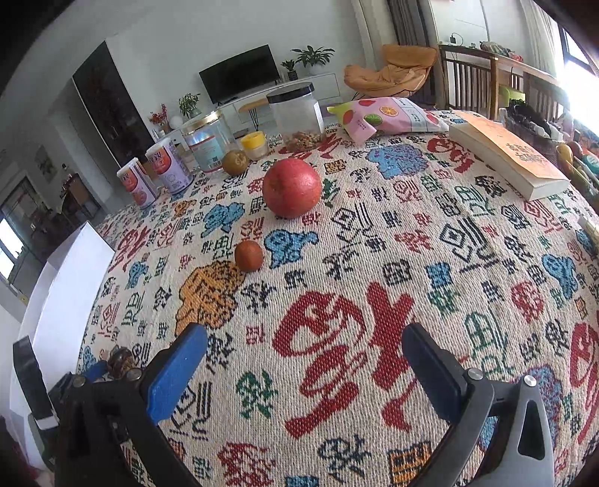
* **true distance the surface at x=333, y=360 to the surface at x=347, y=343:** 1.7 centimeters
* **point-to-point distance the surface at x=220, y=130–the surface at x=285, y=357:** 39.8 centimeters
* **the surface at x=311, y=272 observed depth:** 20.9 centimeters
